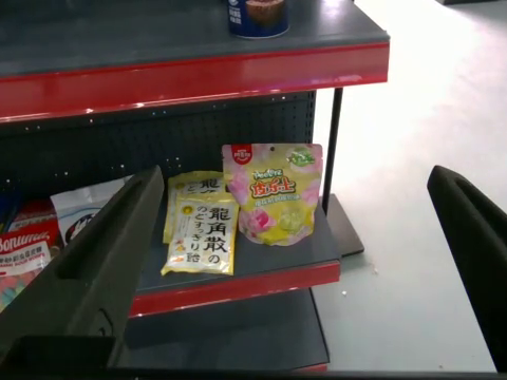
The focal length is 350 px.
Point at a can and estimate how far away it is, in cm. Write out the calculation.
Location: (271, 21)
Endpoints: (229, 19), (287, 19)
Apparent size = 287 - 229 = 58 px
Real size: about 5.9 cm
Depth = focal length * real size / apparent size = 350 * 5.9 / 58 = 35.6 cm
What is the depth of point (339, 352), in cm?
101.9
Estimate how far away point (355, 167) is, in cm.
158.8
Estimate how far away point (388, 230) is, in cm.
134.1
